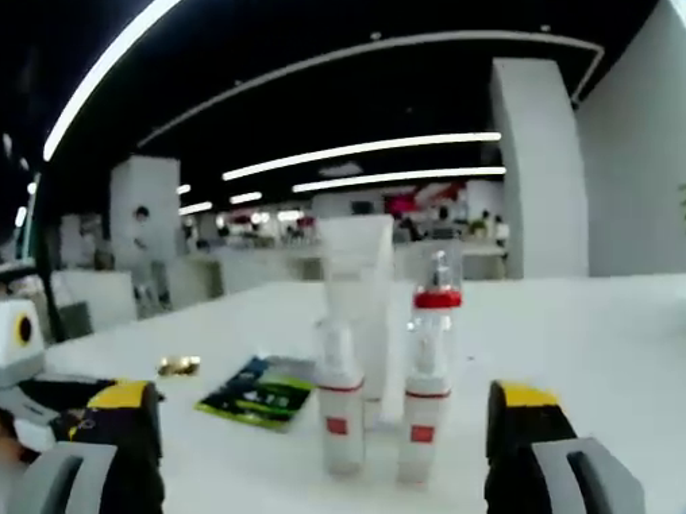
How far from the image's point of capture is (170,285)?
3095mm

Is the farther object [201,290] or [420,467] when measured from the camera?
[201,290]

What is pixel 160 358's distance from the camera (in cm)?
38.4

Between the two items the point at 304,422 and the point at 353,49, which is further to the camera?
the point at 353,49

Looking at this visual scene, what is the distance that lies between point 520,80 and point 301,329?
9.121 feet

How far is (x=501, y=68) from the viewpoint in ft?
6.31

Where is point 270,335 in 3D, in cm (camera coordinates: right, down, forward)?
(-13.5, 14.7, 51.3)

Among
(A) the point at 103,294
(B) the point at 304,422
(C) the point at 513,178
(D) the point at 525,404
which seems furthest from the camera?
(C) the point at 513,178

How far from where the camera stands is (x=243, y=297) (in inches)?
33.65

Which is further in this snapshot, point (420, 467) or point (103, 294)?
point (103, 294)

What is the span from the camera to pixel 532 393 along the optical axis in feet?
0.25

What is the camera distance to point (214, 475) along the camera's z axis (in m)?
0.17

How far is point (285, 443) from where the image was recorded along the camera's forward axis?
21.7 cm

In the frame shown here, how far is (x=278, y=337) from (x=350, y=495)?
0.37 metres

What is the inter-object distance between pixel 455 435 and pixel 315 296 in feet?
2.15

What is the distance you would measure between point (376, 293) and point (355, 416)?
94 mm

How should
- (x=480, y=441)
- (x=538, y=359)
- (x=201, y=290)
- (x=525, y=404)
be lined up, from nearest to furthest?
(x=525, y=404) → (x=480, y=441) → (x=538, y=359) → (x=201, y=290)

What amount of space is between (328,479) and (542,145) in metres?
2.65

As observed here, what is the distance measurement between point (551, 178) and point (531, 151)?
28.0 cm

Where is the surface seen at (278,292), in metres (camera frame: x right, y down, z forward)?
(-0.212, 0.117, 0.931)

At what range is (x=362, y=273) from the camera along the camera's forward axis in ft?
0.73

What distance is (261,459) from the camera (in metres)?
0.19

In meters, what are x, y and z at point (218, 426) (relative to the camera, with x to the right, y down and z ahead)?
(-0.124, 0.172, 0.232)
